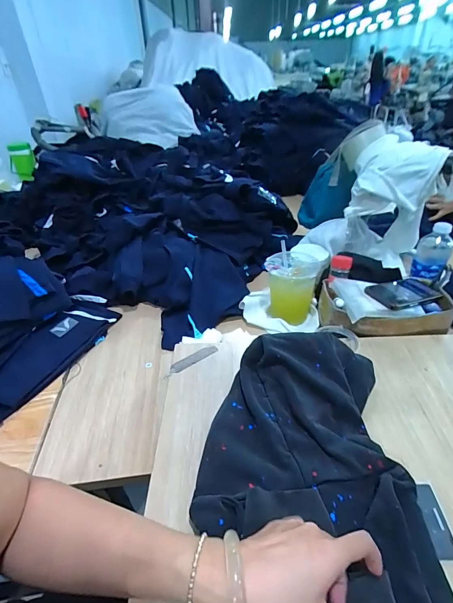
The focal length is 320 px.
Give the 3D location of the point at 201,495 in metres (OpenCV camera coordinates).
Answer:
(-0.032, 0.244, 0.405)

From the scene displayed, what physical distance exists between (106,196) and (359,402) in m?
0.95

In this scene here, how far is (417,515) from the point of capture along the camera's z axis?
0.37m

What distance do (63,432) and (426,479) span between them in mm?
553

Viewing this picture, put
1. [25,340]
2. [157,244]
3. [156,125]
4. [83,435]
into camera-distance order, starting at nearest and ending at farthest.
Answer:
1. [83,435]
2. [25,340]
3. [157,244]
4. [156,125]

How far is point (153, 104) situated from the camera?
69.31 inches

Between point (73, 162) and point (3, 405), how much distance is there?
0.79m

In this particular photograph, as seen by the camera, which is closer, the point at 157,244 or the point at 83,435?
the point at 83,435

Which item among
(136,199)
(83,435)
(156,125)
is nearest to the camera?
(83,435)

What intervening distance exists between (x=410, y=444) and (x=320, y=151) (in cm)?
118.5

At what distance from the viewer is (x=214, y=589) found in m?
0.23

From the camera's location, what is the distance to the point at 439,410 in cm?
49.8

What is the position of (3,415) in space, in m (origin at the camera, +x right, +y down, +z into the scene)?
(-0.386, 0.197, 0.558)

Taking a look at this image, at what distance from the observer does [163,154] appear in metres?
1.15

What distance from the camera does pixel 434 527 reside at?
379mm

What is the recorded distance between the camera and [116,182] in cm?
108.1

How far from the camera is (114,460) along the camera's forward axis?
509 mm

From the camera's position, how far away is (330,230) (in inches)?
30.44

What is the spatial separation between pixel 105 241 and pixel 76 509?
0.77 metres

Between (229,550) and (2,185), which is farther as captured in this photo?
(2,185)

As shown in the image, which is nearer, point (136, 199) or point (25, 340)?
point (25, 340)

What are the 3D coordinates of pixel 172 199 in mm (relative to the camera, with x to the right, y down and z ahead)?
(-168, -319, 1008)

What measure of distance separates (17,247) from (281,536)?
0.72 metres
